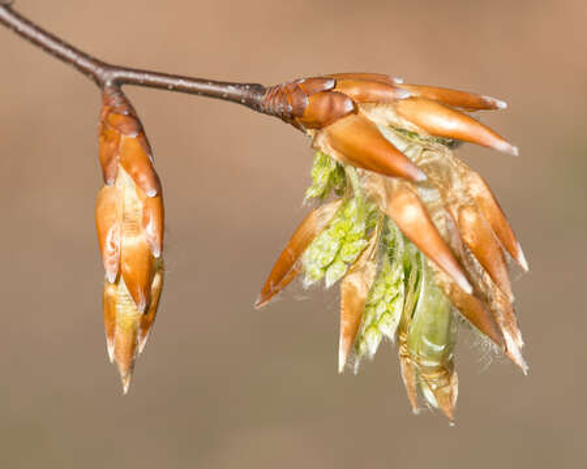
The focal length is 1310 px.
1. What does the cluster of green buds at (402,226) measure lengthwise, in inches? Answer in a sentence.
The longest side of the cluster of green buds at (402,226) is approximately 1.0 inches.
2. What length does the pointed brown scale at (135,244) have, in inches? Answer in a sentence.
The longest visible dimension of the pointed brown scale at (135,244) is 0.4 inches.
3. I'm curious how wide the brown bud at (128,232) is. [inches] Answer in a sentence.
To fit around the brown bud at (128,232), the fingers should spread 0.2 inches.
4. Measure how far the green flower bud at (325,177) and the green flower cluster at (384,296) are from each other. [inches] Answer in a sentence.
The distance of the green flower bud at (325,177) from the green flower cluster at (384,296) is about 0.4 inches.
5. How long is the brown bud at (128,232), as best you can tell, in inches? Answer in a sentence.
The physical length of the brown bud at (128,232) comes to roughly 0.9 inches.
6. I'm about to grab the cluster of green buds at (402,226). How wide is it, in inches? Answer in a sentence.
The span of the cluster of green buds at (402,226) from edge to edge is 0.7 inches.
